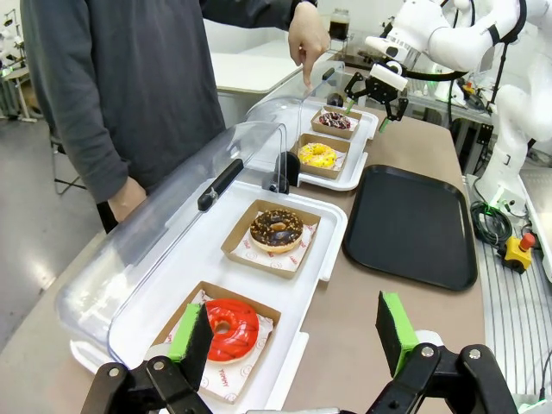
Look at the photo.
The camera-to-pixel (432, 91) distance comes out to 165.3 cm.
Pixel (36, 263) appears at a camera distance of 149.7 cm.
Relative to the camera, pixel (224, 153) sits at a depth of 43.1 cm.
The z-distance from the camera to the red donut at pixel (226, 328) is 39.5 cm.
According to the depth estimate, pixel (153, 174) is 65.2 cm from the camera.
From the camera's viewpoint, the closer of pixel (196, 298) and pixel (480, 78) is pixel (196, 298).
